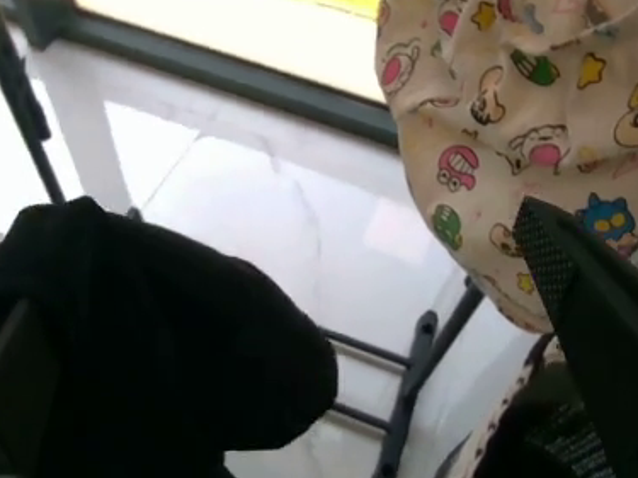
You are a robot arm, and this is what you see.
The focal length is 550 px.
1. Is pixel (198, 85) nearer to the camera than pixel (324, 286), or the other way round?
[A] pixel (324, 286) [B] pixel (198, 85)
[A] pixel (324, 286)
2. How much farther off is pixel (50, 56) than pixel (244, 237)?
[A] 9.4 cm [B] 15.1 cm
[B] 15.1 cm
3. Report the point-to-point distance between pixel (324, 286) and pixel (341, 247).
[A] 7.3 cm [B] 3.8 cm
[A] 7.3 cm
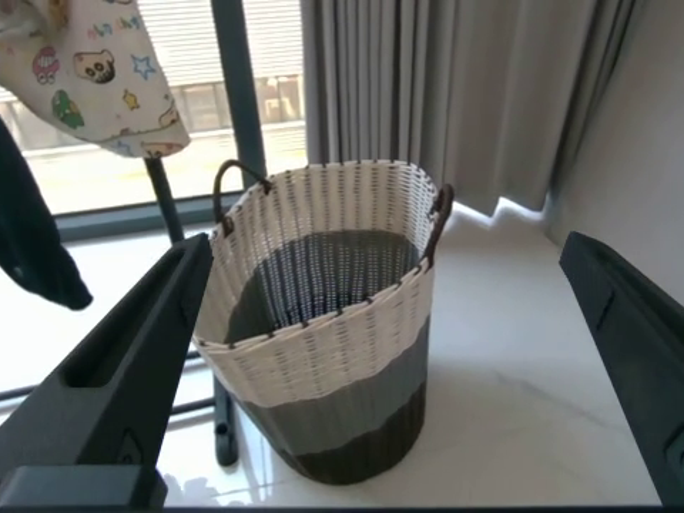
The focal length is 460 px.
4. Is pixel (356, 188) nearer to the camera than pixel (663, 211), or the other way round?
[A] pixel (356, 188) [B] pixel (663, 211)
[A] pixel (356, 188)
5. Report the point-to-point distance between pixel (272, 358) and pixel (381, 436).
[A] 62.8 cm [B] 31.7 cm [C] 8.1 cm [D] 16.0 cm
[B] 31.7 cm
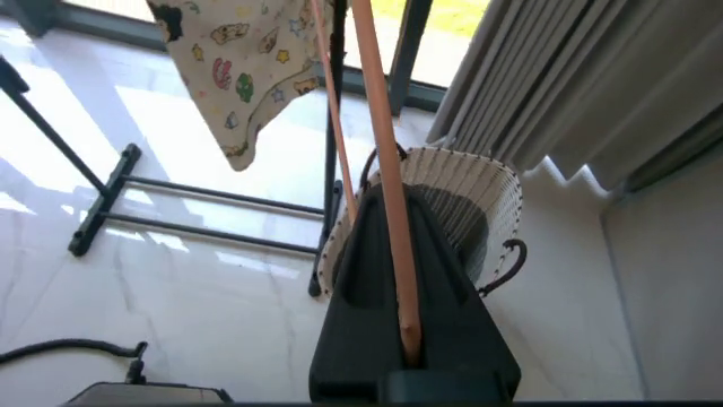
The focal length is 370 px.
6. Report the point-to-point distance between pixel (526, 216) and pixel (64, 115).
[A] 273.4 cm [B] 412.5 cm [C] 181.2 cm [D] 120.1 cm
[C] 181.2 cm
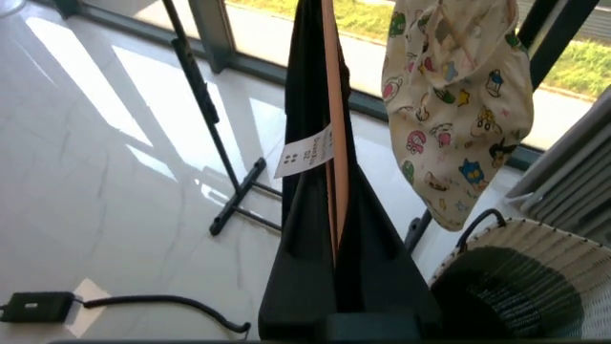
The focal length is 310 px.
7. Report the point-to-point distance between pixel (276, 155) and pixel (225, 51).
[A] 43.1 cm [B] 76.7 cm [C] 136.4 cm [D] 242.6 cm
[B] 76.7 cm
